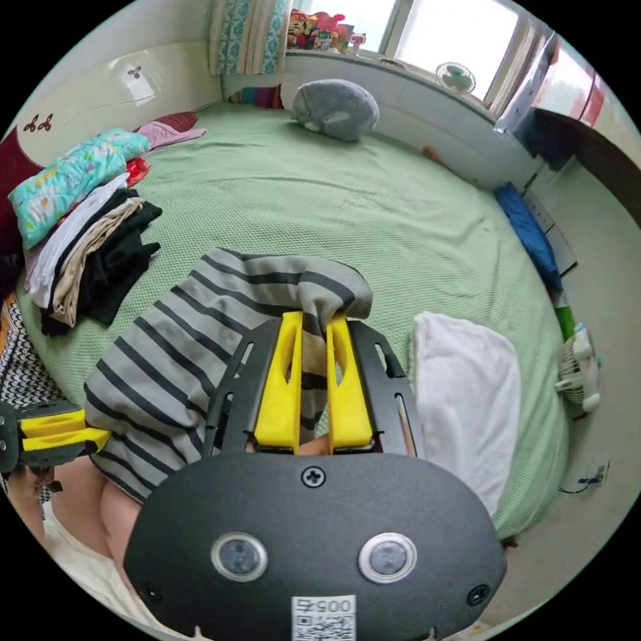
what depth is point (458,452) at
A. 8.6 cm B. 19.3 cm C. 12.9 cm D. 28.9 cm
B
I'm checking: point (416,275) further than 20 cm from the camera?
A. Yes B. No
A
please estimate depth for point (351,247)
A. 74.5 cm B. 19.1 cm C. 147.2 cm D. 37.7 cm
D
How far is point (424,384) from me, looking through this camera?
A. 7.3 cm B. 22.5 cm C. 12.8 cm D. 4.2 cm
B
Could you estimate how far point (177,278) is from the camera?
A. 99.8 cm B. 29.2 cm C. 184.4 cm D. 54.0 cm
B
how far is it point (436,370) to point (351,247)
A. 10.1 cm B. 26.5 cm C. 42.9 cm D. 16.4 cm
B
